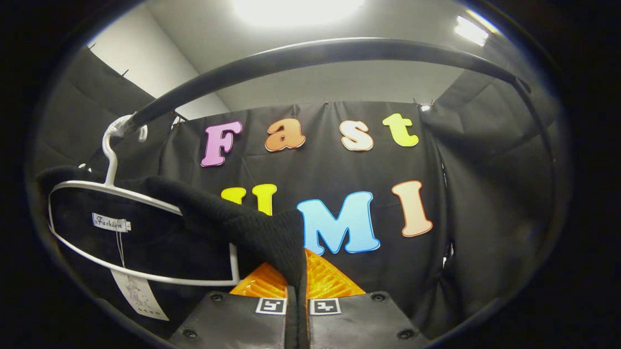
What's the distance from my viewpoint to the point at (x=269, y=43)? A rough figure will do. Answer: Estimated at 1.40 meters.
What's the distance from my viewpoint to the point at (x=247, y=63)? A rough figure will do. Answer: Estimated at 0.08 meters.
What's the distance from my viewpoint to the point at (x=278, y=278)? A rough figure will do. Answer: Estimated at 0.09 meters.
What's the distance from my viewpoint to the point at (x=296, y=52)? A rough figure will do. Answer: Estimated at 0.08 meters.
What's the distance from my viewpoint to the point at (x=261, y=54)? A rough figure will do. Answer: Estimated at 0.08 meters.
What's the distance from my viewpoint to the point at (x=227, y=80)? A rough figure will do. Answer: Estimated at 0.09 meters.
